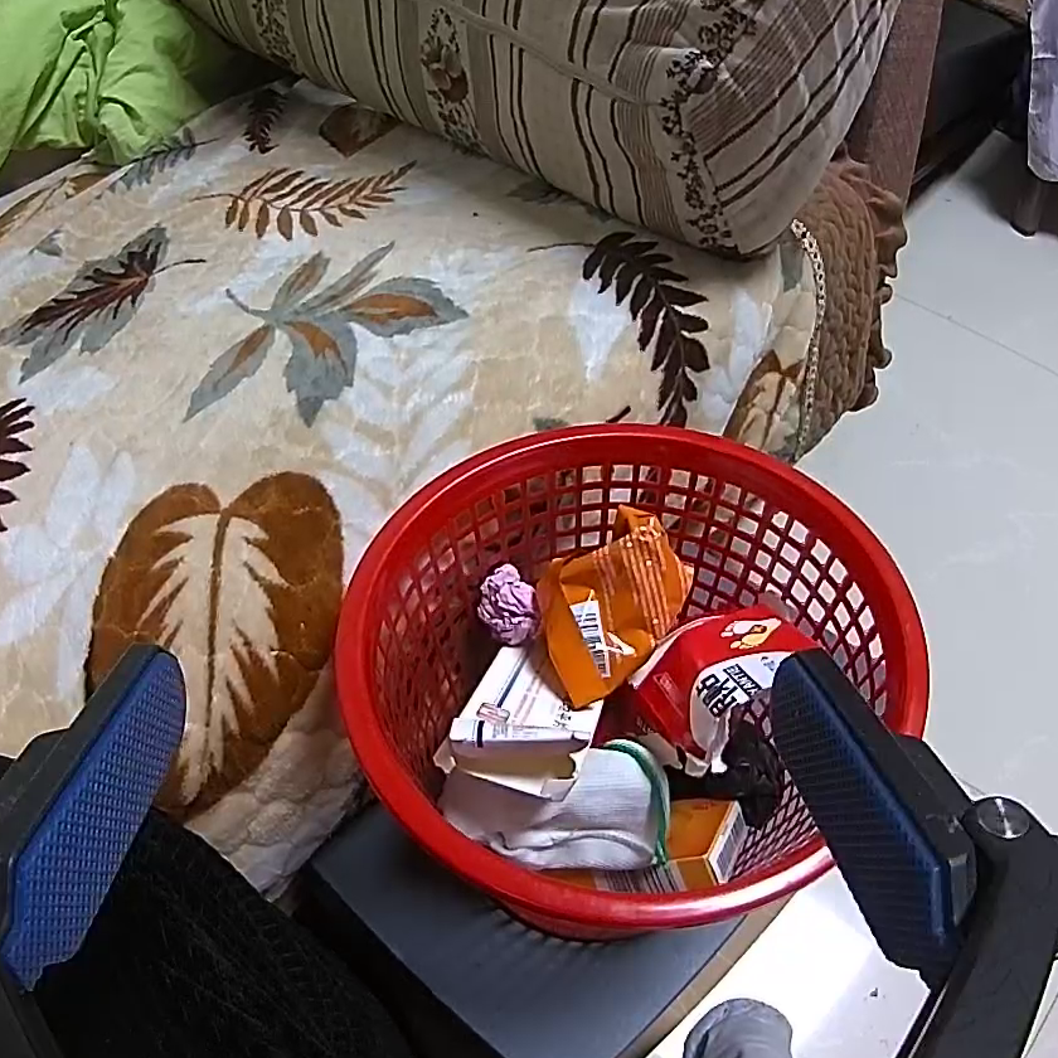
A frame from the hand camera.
Query: If the basket seen at (761,532) were slid straight up to the top edge of the photo, would it still be in the left half?
Result: no
Query: In photo terms, if a rope tied to the basket seen at (761,532) is pulled rightwards, does the basket seen at (761,532) move away from the centre or toward the centre?
Result: away from the centre
